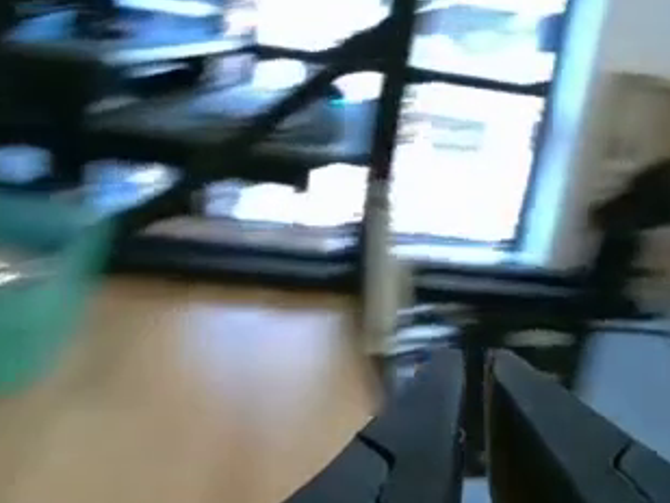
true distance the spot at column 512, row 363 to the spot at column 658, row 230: 621 millimetres
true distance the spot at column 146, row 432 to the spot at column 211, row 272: 233 millimetres
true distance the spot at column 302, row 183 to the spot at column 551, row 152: 2685 millimetres
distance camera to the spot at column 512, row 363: 97 millimetres
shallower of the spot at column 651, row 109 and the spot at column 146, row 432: The spot at column 146, row 432
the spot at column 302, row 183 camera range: 927 millimetres
